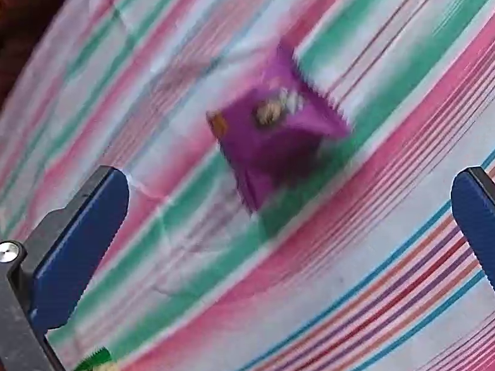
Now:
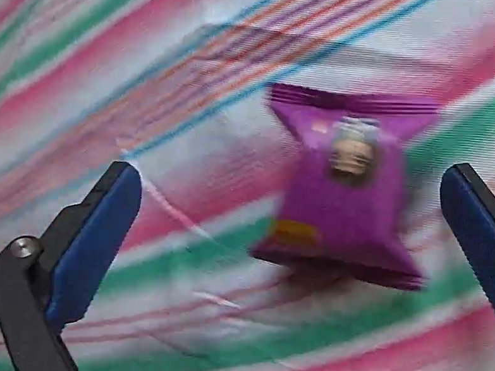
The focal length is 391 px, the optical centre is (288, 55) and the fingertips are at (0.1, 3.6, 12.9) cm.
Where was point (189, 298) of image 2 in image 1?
[169, 250]
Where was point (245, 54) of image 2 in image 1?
[174, 81]
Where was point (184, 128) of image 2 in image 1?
[152, 140]
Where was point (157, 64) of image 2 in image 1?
[131, 110]
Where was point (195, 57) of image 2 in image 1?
[151, 97]
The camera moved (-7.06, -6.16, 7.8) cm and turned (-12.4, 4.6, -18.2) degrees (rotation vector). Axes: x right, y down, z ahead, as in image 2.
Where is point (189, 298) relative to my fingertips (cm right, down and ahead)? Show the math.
Same point in image 1: (169, 250)
Lens distortion: too large to triangulate
Depth ≈ 13.7 cm
Right of the camera ≈ -4.2 cm
Down from the camera ≈ 10.2 cm
From the fingertips = (right, down, depth) − fingertips = (-4.2, 10.2, 13.7) − (0.1, 3.6, 12.9) = (-4.3, 6.6, 0.8) cm
Between the fingers? no
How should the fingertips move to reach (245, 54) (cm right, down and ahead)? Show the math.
Same point in image 1: (174, 81)
Lens distortion: small
Without the rotation = (174, 81) rotated by (12.4, -4.6, 18.2) degrees = (148, -47)
Parallax in y = -47 − 54 = -101 px
Pixels from centre = -47 − 55 = -102 px
Depth = (focal length × move down − pixels from centre × move ahead) ÷ parallax = (391 × (-6.16) − (-102) × 7.8) ÷ (-101) = (-2408.56 − (-795.6)) ÷ (-101) = -1612.96 ÷ (-101) = 16.0 cm
Right of the camera = (x − centre x) × depth ÷ focal length = (245 − 288) × 16.0 ÷ 391 = -1.8 cm
Down from the camera = (y − centre y) × depth ÷ focal length = (54 − 55) × 16.0 ÷ 391 = 0.0 cm
From the fingertips = (right, down, depth) − fingertips = (-1.8, 0.0, 16.0) − (0.1, 3.6, 12.9) = (-1.9, -3.6, 3.1) cm
Between the fingers? no
